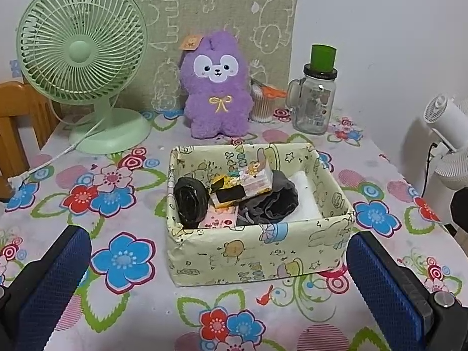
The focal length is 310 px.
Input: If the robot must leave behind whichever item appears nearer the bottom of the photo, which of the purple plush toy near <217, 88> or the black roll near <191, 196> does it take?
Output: the purple plush toy
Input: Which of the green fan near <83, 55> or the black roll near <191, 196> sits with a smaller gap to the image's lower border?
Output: the black roll
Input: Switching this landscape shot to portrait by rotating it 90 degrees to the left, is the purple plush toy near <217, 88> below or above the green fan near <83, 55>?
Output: above
